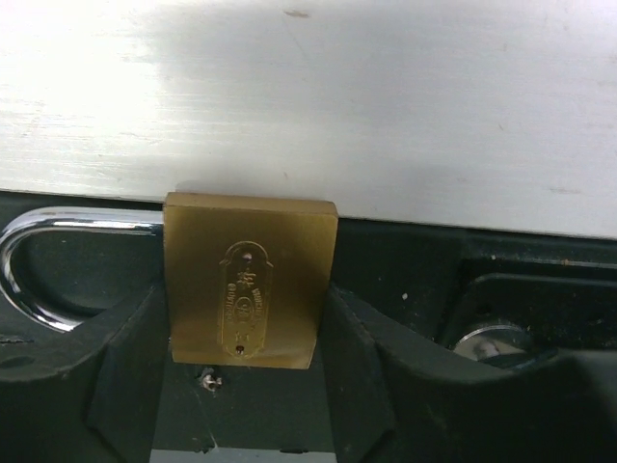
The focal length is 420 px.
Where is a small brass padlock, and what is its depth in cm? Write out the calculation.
Position in the image: (248, 245)
Edges: (165, 276), (327, 286)
Size in the image = sqrt((327 - 165)^2 + (286 - 276)^2) = 162 px
Physical size: about 5.1 cm
Depth = focal length * physical size / size in the image = 420 * 5.1 / 162 = 13.2 cm
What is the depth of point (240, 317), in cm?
13.7
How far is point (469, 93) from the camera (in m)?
0.111
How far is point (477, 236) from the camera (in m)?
0.135
